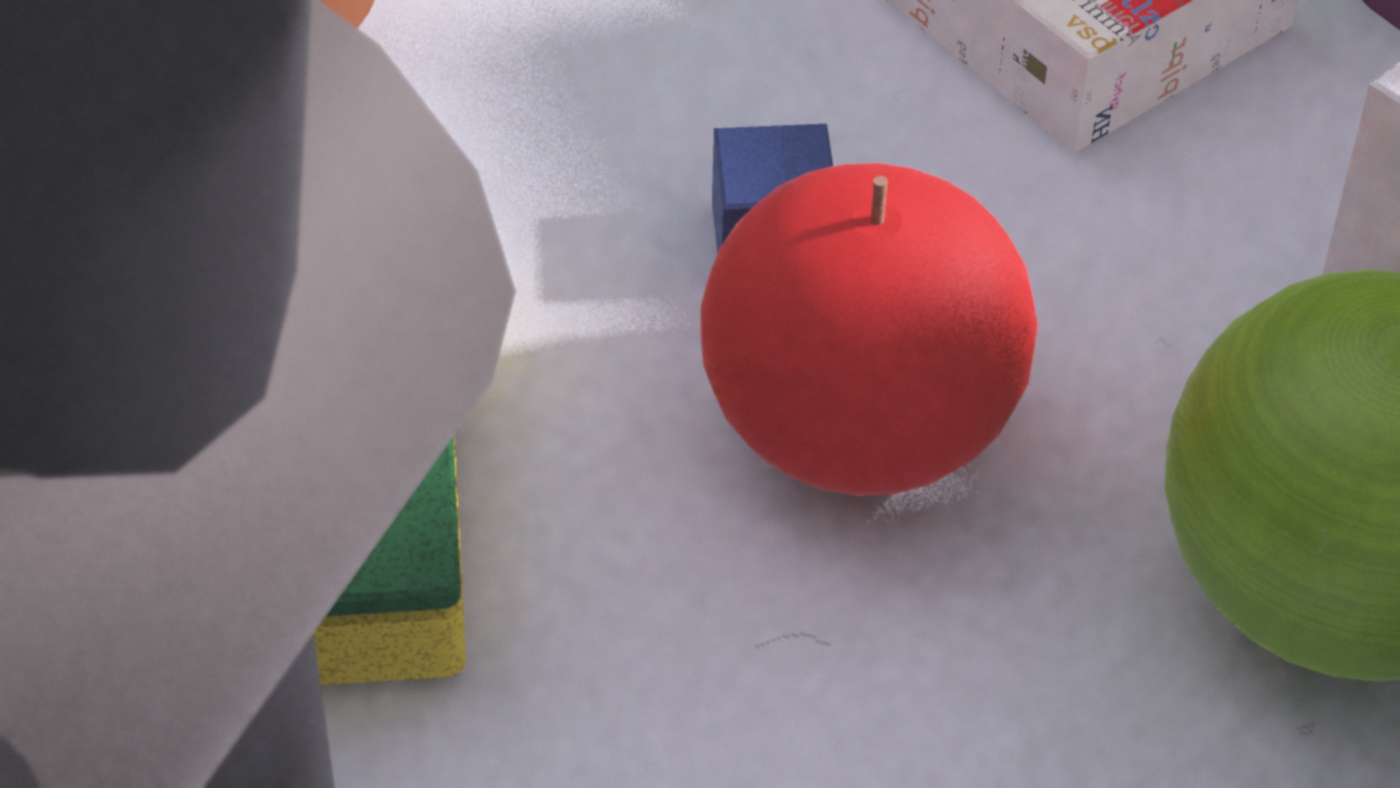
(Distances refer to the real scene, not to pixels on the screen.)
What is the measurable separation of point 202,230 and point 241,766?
0.100 meters

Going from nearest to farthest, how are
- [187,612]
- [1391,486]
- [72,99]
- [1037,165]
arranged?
[72,99] < [187,612] < [1391,486] < [1037,165]

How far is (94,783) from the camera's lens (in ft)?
1.021

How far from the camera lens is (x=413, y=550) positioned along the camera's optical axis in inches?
21.28

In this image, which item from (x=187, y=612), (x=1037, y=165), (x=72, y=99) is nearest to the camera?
(x=72, y=99)

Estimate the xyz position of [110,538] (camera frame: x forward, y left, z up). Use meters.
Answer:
(0.312, 0.061, -0.015)

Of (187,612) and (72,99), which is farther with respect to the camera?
(187,612)

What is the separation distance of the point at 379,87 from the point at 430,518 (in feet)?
0.679

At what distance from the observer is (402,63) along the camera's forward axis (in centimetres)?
66.4

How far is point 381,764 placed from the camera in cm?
54.3

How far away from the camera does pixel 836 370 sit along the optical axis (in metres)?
0.545

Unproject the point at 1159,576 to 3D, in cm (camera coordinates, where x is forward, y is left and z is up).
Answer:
(57.4, -8.7, -3.5)

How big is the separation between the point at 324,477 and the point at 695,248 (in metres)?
0.296

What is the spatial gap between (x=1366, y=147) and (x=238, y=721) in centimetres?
31.0

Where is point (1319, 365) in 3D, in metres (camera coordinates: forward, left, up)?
(0.520, -0.107, 0.005)

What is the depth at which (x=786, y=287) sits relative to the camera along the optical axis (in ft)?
1.801

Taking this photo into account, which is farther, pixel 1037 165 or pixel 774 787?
pixel 1037 165

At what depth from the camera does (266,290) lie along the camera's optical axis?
0.313 meters

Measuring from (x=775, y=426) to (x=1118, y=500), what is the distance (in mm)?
75

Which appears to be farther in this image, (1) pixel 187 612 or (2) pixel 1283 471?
(2) pixel 1283 471

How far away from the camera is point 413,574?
0.537m

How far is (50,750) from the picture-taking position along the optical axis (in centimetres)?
30.4

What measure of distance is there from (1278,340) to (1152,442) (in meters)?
0.071
